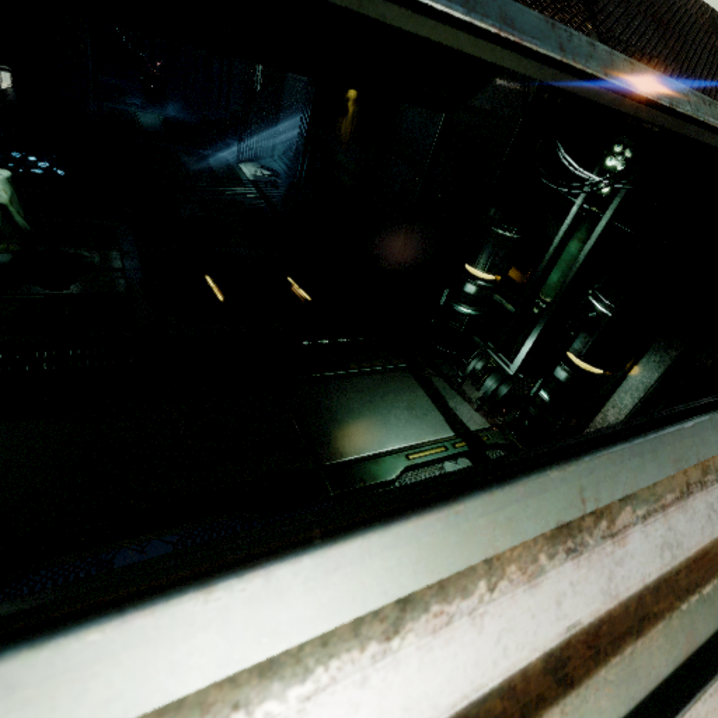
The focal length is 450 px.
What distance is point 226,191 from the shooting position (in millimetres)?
12414

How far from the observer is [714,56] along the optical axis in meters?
2.73

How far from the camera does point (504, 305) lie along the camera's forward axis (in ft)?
23.0

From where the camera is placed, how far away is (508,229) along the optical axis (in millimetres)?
6070

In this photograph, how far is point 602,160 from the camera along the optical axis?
16.5 feet

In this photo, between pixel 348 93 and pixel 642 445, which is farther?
pixel 348 93

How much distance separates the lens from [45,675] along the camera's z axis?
0.32 metres

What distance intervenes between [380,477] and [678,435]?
452 cm

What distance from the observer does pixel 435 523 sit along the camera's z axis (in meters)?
0.49

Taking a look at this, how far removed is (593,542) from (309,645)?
43cm

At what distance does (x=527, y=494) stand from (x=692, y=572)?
1.43 ft

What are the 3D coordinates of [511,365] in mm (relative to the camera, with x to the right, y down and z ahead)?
(2238, 96, 6488)

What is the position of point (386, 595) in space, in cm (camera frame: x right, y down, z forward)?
(3, 24, 45)

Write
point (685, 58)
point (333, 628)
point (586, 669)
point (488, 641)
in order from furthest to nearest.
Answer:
point (685, 58)
point (586, 669)
point (488, 641)
point (333, 628)

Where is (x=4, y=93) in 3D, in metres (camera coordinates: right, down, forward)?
(-10.53, -7.92, 13.76)

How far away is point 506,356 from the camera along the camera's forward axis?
21.8ft

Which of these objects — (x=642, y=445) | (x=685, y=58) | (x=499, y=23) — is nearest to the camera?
(x=499, y=23)

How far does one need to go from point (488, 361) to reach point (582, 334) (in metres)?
1.68

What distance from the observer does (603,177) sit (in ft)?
16.6

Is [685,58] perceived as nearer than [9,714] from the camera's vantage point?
No

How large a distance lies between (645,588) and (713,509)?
0.84 ft

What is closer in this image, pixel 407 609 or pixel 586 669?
pixel 407 609

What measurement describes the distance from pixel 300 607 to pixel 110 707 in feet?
0.50
